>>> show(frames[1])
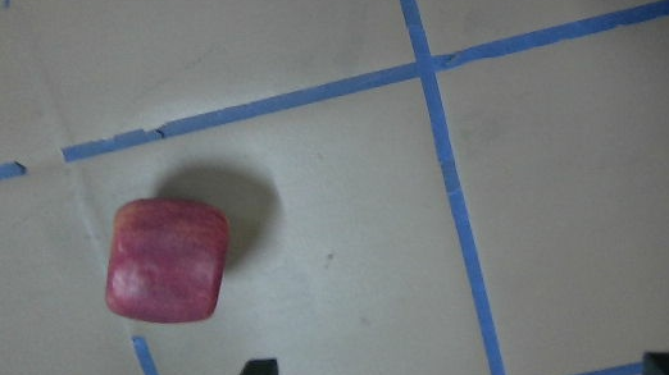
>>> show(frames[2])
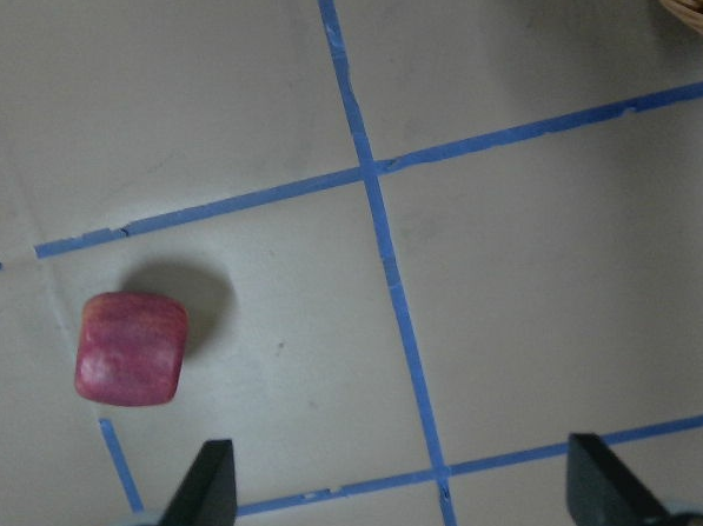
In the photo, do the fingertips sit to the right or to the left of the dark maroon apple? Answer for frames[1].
Right
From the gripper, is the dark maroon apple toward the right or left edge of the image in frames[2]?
Left
